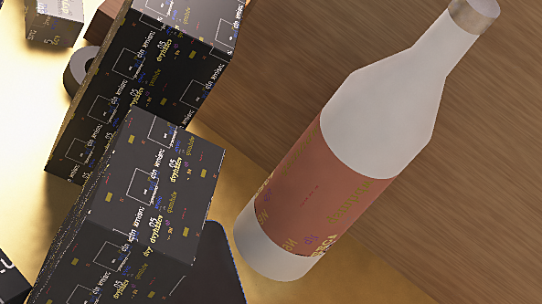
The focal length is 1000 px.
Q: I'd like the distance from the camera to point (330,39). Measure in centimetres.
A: 79.7 cm
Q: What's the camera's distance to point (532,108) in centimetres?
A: 75.4 cm
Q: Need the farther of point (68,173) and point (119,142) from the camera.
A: point (68,173)
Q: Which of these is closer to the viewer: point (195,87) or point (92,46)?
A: point (195,87)
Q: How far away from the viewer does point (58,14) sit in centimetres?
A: 85.3 cm
